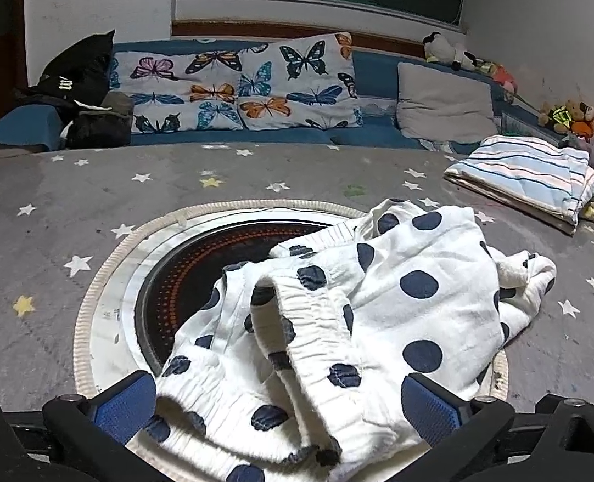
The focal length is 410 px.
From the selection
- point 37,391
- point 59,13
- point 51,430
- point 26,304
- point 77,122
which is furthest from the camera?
point 59,13

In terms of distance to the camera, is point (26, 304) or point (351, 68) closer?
point (26, 304)

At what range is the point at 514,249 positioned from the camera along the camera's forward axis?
15.80 inches

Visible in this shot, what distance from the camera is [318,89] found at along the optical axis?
6.016 ft

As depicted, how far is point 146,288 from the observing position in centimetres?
29.0

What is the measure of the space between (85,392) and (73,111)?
1426 millimetres

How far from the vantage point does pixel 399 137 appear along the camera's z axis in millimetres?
1874

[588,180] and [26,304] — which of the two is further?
[588,180]

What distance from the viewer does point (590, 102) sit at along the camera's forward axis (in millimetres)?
1655

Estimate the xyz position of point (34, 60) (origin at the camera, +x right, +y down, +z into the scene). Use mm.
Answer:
(-1320, -964, 1634)

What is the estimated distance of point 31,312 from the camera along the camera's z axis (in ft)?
0.81

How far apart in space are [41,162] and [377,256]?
47.1 centimetres

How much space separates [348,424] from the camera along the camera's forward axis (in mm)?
160

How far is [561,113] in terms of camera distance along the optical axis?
1780mm

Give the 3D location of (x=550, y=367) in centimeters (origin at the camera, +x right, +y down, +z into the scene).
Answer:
(19.2, 9.0, 25.4)

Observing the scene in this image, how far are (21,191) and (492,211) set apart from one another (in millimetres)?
577

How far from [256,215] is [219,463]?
0.866 feet

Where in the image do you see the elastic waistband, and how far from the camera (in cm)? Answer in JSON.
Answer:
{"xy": [309, 301], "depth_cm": 20.4}

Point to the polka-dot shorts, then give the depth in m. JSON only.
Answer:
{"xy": [347, 314], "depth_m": 0.222}
